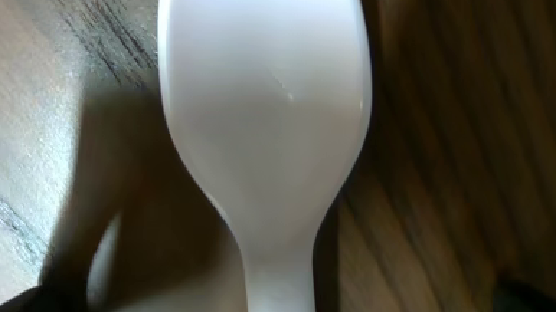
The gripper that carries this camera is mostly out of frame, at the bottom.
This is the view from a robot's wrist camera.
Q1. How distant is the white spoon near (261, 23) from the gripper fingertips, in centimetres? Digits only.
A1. 5.6

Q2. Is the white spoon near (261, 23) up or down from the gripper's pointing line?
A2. up

